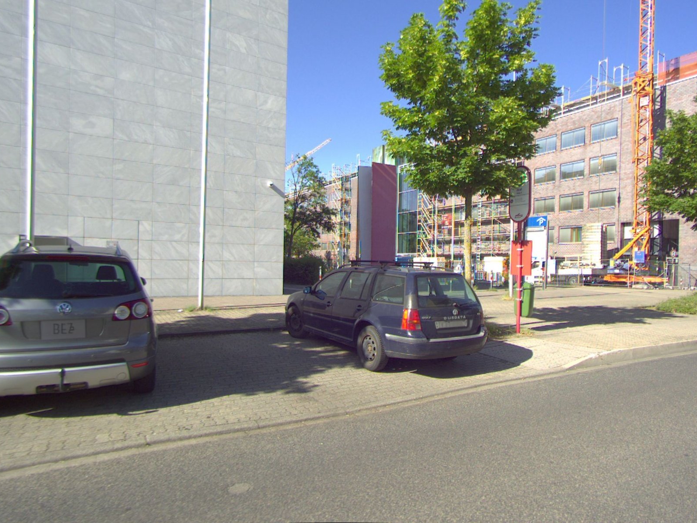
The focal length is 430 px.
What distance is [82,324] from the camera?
4.14 meters

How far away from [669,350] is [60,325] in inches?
390

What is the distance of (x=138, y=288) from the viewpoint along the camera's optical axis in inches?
178

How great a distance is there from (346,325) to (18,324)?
415cm

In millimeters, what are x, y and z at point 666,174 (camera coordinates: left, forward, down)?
(-11460, 15703, -3027)

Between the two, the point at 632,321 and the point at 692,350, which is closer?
the point at 692,350

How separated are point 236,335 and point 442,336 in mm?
3818

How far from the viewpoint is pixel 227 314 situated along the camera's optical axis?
947 cm

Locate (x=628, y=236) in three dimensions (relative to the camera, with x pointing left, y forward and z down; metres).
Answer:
(-23.02, 35.78, -2.00)

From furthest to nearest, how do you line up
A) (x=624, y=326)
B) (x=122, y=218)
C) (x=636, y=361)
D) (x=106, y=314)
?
(x=122, y=218) > (x=624, y=326) > (x=636, y=361) > (x=106, y=314)

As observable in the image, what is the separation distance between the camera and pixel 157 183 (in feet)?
45.3

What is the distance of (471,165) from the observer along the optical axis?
8340 millimetres

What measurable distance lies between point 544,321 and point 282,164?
10.4m

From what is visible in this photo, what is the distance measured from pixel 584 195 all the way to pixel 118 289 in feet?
153

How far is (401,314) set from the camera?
5.70m

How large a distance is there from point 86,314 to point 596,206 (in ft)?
151

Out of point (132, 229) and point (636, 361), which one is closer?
point (636, 361)

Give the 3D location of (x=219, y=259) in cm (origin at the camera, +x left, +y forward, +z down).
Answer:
(453, 1493, -5)

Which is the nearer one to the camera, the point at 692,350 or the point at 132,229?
the point at 692,350

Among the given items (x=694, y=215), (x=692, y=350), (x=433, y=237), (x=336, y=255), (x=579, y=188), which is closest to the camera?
(x=692, y=350)

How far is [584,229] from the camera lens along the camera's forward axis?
120ft

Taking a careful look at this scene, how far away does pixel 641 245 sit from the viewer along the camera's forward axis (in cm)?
3828

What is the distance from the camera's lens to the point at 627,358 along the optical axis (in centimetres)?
729
